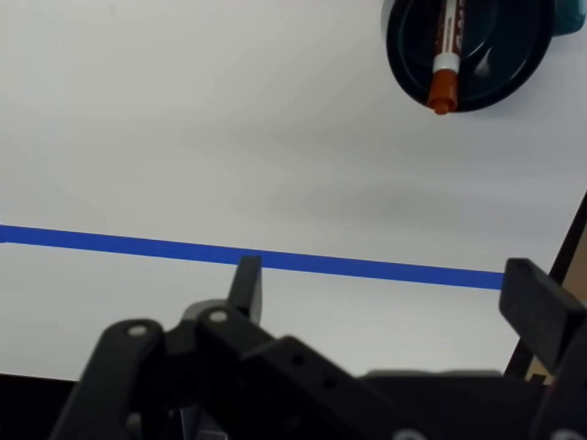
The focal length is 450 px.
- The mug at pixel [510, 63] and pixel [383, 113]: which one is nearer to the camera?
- the mug at pixel [510, 63]
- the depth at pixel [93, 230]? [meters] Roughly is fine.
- 0.50 m
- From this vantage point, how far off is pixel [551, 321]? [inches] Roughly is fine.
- 5 in
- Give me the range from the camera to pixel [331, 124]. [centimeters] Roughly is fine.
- 41 cm
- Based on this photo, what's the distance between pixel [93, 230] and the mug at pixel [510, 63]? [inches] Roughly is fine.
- 17 in
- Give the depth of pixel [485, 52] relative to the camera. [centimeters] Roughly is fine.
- 34 cm
